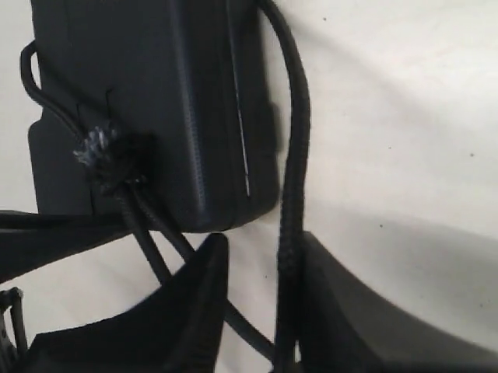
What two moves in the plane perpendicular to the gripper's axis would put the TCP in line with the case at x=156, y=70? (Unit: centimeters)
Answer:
Go 4.5 centimeters to the left and 5.4 centimeters up.
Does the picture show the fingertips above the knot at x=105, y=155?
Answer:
No.
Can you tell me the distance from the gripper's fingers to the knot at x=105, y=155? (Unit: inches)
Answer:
4.2 inches.
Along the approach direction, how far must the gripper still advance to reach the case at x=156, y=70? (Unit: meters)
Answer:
0.091 meters more.
